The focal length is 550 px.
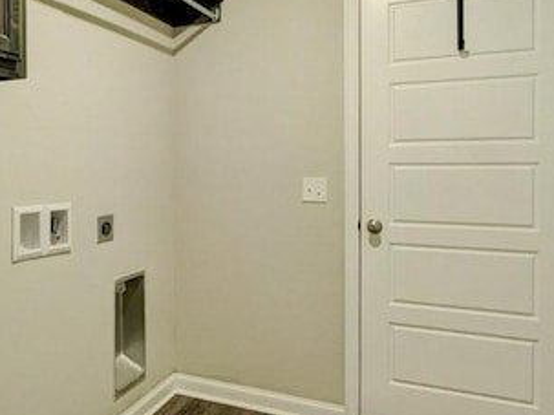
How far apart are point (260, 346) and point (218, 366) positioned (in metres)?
0.27

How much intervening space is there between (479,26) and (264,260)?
1467mm

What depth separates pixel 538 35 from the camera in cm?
245

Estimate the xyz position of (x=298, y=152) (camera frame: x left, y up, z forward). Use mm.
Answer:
(-94, 279, 2778)

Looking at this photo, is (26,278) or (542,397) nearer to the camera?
(26,278)

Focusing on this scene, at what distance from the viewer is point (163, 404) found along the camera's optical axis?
2870 millimetres

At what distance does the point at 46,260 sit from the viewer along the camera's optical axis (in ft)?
6.57

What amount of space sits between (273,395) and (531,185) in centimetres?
156

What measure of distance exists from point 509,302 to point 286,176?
111 centimetres

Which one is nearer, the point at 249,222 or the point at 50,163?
the point at 50,163

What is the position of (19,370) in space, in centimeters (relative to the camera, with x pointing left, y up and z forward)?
(93, -59, 188)

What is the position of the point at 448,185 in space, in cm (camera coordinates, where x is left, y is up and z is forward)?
(-74, 11, 259)

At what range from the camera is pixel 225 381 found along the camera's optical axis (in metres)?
2.97

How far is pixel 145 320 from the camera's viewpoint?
273cm

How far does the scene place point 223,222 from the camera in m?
2.92

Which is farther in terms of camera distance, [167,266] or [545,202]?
[167,266]

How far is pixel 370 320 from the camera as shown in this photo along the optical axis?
2736 millimetres

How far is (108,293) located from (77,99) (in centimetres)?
88

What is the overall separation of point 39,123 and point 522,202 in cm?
202

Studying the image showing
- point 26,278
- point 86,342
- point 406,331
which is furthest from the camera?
point 406,331

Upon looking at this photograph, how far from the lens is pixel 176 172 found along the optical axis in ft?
9.79

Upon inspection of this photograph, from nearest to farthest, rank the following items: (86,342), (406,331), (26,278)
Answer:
(26,278) → (86,342) → (406,331)

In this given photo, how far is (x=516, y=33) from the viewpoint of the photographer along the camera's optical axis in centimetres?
247
